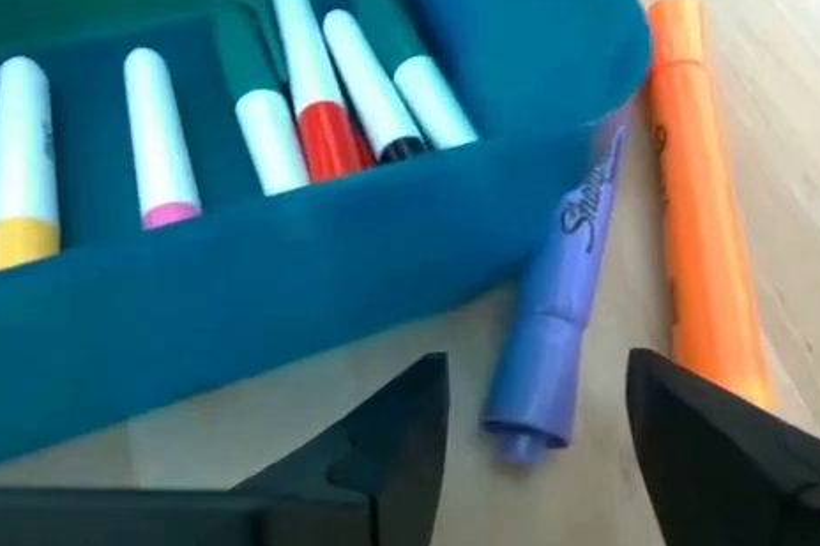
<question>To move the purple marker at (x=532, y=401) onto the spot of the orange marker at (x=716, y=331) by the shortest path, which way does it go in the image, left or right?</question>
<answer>Right</answer>
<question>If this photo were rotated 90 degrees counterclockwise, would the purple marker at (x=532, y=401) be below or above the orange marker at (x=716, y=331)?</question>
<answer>Below</answer>
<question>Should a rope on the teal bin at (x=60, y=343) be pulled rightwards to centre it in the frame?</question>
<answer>Yes</answer>
